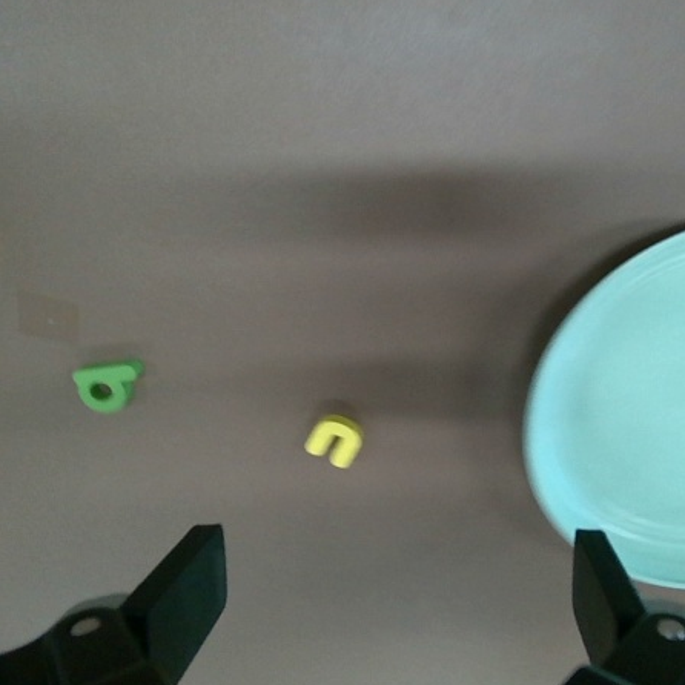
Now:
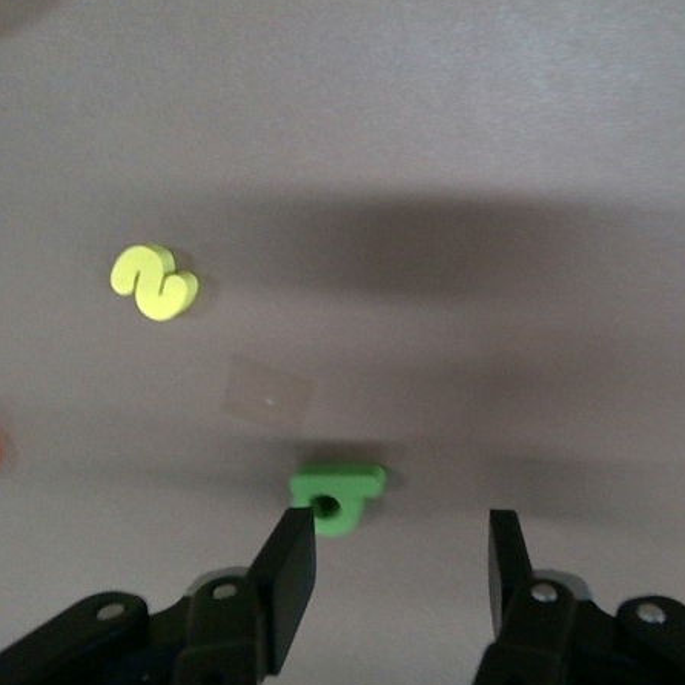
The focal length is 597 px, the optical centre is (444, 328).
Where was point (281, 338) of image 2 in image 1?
[49, 275]
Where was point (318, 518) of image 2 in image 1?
[98, 399]
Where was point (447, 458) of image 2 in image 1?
[181, 348]
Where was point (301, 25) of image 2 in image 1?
[11, 55]
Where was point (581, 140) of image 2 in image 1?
[215, 120]
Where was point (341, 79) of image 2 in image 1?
[47, 91]
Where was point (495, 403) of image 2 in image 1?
[203, 305]
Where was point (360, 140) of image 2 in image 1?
[70, 132]
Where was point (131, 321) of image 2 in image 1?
out of view
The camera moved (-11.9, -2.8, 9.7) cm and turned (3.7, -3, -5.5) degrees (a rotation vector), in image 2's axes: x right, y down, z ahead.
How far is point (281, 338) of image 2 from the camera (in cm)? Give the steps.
Match in image 1: (49, 275)
Lens distortion: small
Corrected for the turn = (49, 275) rotated by (-3.7, 3, 5.5) degrees = (99, 280)
Parallax in x = 99 - 281 = -182 px
Pixels from centre = 99 - 444 = -345 px
Depth = (focal length * move right - pixels from centre * move ahead) / parallax = (597 * (-11.9) - (-345) * 9.7) / (-182) = (-7104.3 - (-3346.5)) / (-182) = -3757.8 / (-182) = 20.6 cm
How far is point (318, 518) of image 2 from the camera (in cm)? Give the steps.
Match in image 1: (98, 399)
Lens distortion: small
Corrected for the turn = (98, 399) rotated by (-3.7, 3, 5.5) degrees = (129, 404)
Parallax in x = 129 - 318 = -189 px
Pixels from centre = 129 - 444 = -315 px
Depth = (focal length * move right - pixels from centre * move ahead) / parallax = (597 * (-11.9) - (-315) * 9.7) / (-189) = (-7104.3 - (-3055.5)) / (-189) = -4048.8 / (-189) = 21.4 cm
